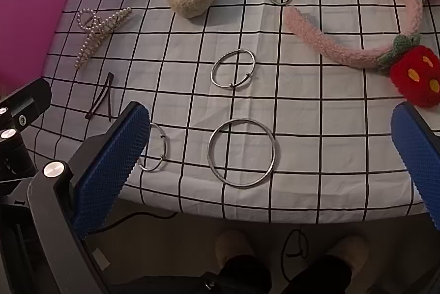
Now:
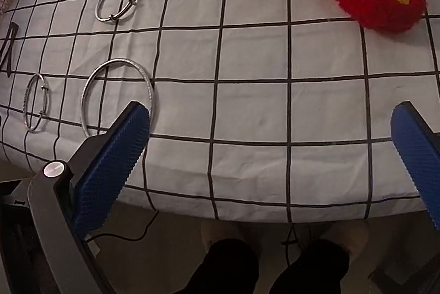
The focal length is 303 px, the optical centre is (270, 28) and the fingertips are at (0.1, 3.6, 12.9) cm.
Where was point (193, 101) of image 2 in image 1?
[305, 149]
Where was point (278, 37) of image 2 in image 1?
[359, 107]
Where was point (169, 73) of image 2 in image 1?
[285, 130]
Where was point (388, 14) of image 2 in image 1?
[427, 98]
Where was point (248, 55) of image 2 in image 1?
[340, 119]
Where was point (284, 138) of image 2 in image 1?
[364, 169]
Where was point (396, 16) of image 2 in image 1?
[431, 100]
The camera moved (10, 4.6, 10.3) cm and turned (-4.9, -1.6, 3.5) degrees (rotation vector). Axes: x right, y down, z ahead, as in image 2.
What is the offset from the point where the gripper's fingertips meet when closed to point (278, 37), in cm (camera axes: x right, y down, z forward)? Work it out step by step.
In image 1: (359, 107)
Lens distortion: too large to triangulate
Estimated depth: about 19.8 cm
Right of the camera = (x - centre x) * depth / focal length = (278 - 270) * 19.8 / 303 = 0.5 cm
Down from the camera = (y - centre y) * depth / focal length = (37 - 28) * 19.8 / 303 = 0.6 cm
From the fingertips = (right, down, depth) - fingertips = (0.5, 0.6, 19.8) - (0.1, 3.6, 12.9) = (0.4, -3.0, 6.9) cm
Between the fingers? no
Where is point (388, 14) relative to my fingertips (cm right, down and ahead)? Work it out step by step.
In image 1: (427, 98)
Lens distortion: too large to triangulate
Estimated depth: about 16.4 cm
Right of the camera: about 6.8 cm
Down from the camera: about -0.8 cm
From the fingertips = (right, down, depth) - fingertips = (6.8, -0.8, 16.4) - (0.1, 3.6, 12.9) = (6.7, -4.4, 3.5) cm
Between the fingers? no
